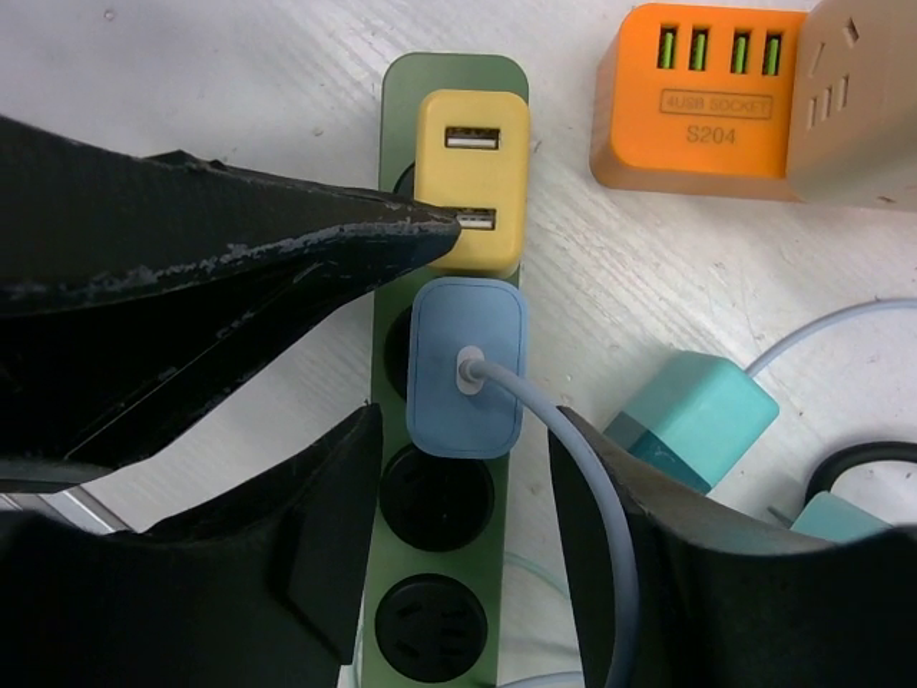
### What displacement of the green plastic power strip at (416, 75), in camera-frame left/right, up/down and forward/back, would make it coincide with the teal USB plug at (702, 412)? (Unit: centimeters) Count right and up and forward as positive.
(+8.5, -10.2, -0.6)

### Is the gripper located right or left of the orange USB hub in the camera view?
left

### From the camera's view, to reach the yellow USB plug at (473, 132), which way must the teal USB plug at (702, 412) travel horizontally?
left

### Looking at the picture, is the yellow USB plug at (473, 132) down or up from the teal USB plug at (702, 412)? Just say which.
up

